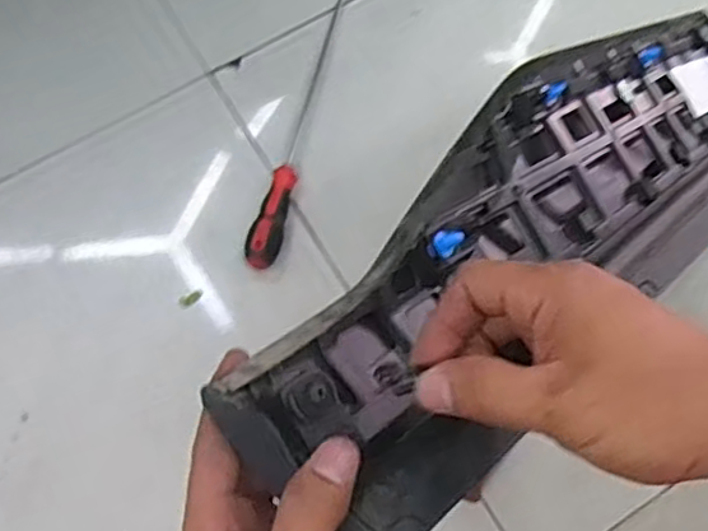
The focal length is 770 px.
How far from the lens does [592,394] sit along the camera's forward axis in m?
0.25

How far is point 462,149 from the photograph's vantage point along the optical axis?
46.2cm

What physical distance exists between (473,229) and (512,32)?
1.654 feet

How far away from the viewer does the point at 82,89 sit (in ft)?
2.90

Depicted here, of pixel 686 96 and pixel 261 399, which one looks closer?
pixel 261 399

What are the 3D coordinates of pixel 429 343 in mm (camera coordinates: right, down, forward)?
(30, 30, 297)

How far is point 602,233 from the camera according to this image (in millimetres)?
503

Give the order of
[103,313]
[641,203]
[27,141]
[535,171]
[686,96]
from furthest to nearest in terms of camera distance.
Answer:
[27,141], [103,313], [686,96], [641,203], [535,171]

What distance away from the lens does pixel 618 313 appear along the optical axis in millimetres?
255

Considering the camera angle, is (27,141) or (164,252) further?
(27,141)

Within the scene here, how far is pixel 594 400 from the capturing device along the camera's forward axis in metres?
0.25

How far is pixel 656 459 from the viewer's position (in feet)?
0.82

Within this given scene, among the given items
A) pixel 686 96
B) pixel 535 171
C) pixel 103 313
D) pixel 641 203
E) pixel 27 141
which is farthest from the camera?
pixel 27 141

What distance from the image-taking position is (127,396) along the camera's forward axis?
0.75 m

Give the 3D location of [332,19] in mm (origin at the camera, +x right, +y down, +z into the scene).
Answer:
(-23, -277, 856)

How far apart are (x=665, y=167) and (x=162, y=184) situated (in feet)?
1.62

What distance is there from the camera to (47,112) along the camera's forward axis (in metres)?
0.87

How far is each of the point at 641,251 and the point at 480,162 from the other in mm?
111

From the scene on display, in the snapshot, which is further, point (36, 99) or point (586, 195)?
point (36, 99)

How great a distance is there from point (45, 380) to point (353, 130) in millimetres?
385

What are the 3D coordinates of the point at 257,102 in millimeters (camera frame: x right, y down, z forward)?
(-103, -176, 824)

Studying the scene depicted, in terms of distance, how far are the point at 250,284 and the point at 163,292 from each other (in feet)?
0.28

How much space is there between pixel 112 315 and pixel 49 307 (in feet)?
0.19
